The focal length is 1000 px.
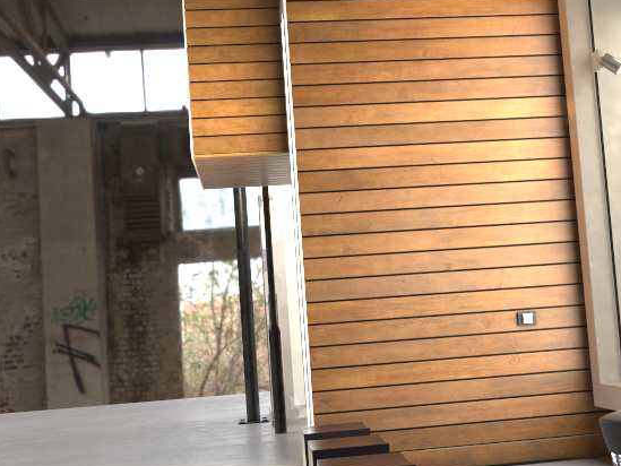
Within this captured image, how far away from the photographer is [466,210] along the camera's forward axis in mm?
6188

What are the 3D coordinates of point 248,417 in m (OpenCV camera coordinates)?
(-0.66, 1.99, 10.83)

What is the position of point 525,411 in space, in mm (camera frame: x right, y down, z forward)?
(1324, 1099, 6081)

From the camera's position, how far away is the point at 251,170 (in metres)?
8.03

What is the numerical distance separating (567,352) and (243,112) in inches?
115

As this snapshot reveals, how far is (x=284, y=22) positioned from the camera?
20.5ft

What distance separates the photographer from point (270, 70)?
7420 millimetres

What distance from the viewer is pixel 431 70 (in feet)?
20.6

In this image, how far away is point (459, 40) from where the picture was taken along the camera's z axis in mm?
6301

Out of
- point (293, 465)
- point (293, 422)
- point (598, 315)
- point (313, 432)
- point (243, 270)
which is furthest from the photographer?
point (243, 270)

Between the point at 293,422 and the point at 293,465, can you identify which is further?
the point at 293,422

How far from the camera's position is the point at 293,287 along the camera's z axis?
33.6 feet

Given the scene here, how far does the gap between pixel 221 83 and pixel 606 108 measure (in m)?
2.81

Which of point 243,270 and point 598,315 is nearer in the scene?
point 598,315

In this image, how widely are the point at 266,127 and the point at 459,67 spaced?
1.69 meters

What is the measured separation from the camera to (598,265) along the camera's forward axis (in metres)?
6.02

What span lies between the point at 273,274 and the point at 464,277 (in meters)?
3.57

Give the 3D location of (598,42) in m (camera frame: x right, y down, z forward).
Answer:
(1.81, -1.20, 6.16)

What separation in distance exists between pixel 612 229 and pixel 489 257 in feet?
2.55

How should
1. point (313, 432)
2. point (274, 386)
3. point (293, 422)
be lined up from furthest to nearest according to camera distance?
point (293, 422)
point (274, 386)
point (313, 432)

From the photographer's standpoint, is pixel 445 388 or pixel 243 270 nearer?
pixel 445 388

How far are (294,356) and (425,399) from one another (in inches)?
165

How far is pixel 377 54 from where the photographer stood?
626 cm
